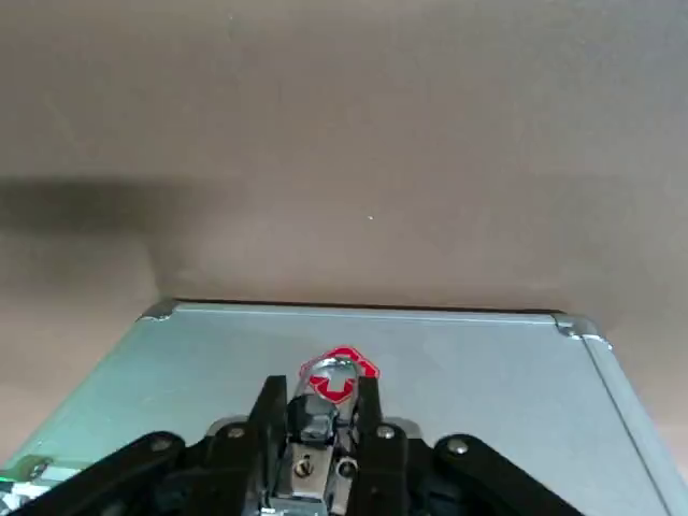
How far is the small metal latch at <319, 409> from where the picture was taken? Looks like 141 mm.
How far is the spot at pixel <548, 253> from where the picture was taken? Looks like 198 mm.
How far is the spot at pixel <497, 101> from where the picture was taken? Looks like 169 mm.
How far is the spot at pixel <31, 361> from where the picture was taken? Looks like 308 mm.
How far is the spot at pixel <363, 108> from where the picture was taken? Looks like 179 mm.
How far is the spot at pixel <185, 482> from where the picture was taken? Looks like 83 mm.
